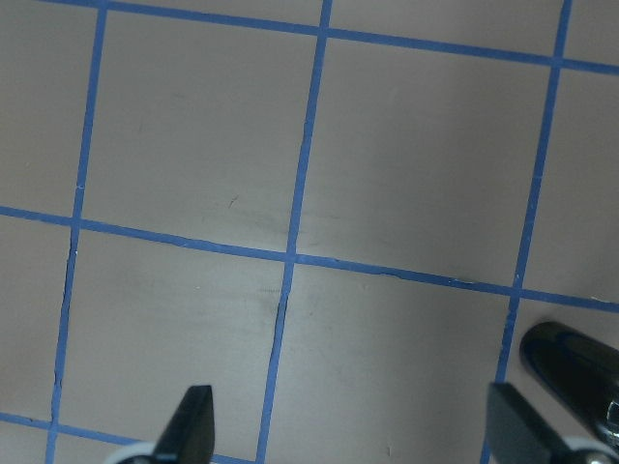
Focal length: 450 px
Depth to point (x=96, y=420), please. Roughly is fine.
51 centimetres.
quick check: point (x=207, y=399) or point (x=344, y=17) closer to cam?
Point (x=207, y=399).
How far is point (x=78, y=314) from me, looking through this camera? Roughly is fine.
50 centimetres.
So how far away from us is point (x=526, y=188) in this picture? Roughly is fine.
46 centimetres.
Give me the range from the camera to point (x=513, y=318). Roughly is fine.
47 centimetres.
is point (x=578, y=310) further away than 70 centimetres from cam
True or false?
False.
